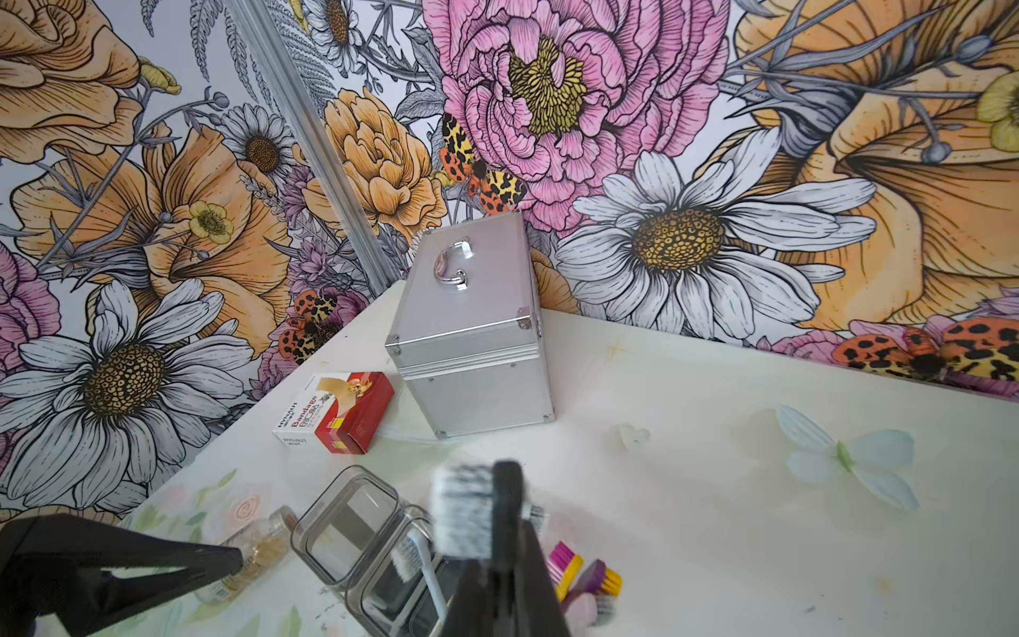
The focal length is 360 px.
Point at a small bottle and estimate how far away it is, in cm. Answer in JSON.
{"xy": [263, 538], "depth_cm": 38.2}
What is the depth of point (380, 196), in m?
0.692
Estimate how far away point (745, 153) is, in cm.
35.0
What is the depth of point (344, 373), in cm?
54.4
